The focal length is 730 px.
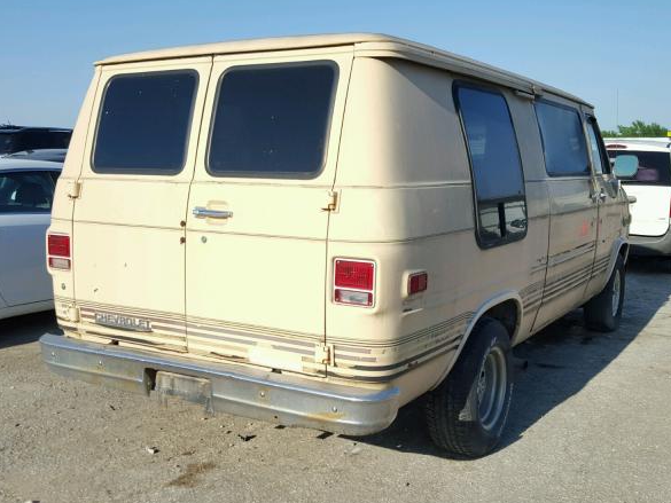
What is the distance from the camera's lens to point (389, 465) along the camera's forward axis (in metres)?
4.13

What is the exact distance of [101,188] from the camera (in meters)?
4.04

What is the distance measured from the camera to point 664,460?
427 cm

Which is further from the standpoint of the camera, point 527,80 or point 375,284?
point 527,80

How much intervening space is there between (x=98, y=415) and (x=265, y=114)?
7.95 feet

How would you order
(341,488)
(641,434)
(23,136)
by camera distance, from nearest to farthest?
(341,488) → (641,434) → (23,136)

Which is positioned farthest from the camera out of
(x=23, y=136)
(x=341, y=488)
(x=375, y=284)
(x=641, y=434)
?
(x=23, y=136)

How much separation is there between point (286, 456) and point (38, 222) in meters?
3.58

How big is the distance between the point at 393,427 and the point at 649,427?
1.70 meters

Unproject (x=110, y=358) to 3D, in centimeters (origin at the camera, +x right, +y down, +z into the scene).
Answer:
(-121, 57, 391)

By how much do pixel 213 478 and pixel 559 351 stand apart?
3.77 meters

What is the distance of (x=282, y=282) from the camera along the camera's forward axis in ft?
11.4

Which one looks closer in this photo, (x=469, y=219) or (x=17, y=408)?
(x=469, y=219)

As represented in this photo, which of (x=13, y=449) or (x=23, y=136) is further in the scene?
(x=23, y=136)

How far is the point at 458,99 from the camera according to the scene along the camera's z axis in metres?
3.94

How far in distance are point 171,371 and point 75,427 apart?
4.10 feet

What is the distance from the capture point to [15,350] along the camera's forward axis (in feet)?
20.4

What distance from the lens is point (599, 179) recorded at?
6186mm

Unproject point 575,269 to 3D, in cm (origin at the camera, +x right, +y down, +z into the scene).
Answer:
(188, 14, 567)

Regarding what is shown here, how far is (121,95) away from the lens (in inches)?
164

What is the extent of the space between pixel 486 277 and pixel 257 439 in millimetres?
1713

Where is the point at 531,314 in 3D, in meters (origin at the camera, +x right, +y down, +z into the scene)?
(1.32, 0.43, 4.88)

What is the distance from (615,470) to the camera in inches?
162
